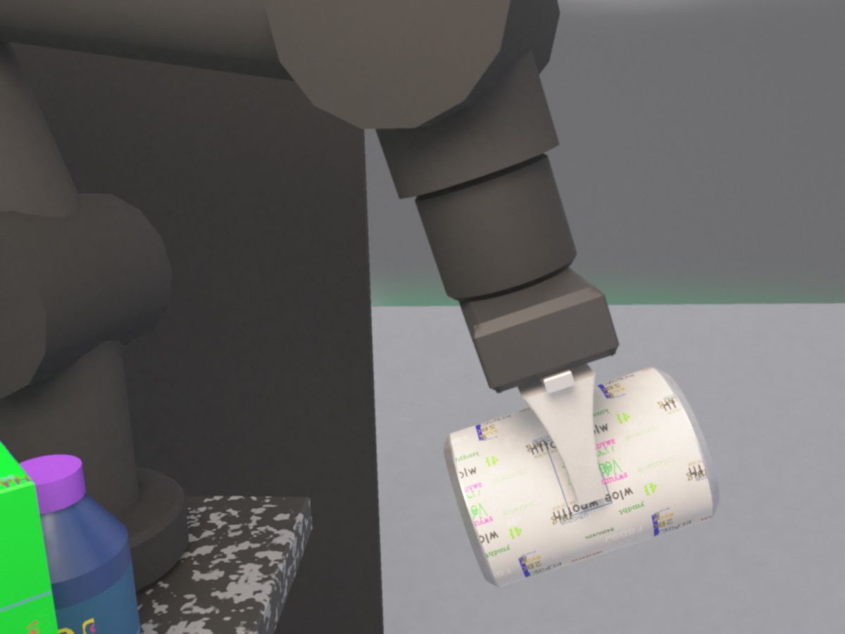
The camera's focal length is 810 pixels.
Q: Find the distance between the spot at (67, 611) and the can at (538, 495). Answer in a sentence.
A: The distance is about 0.20 metres.
Q: Which is closer to where the photo was taken from, the can at (538, 495) or the spot at (224, 153)? Tell me briefly.
A: Closer: the can at (538, 495)
Q: Please report the distance between the lens and the spot at (51, 476). Tell me briefly.
A: Roughly 0.34 metres.
Q: Say which is more distant from the camera: the spot at (41, 585) or the spot at (67, 611). Tell me briefly.
A: Probably the spot at (67, 611).
Q: I need to know: is the spot at (44, 611) over 0.1 metres from the camera?
A: yes
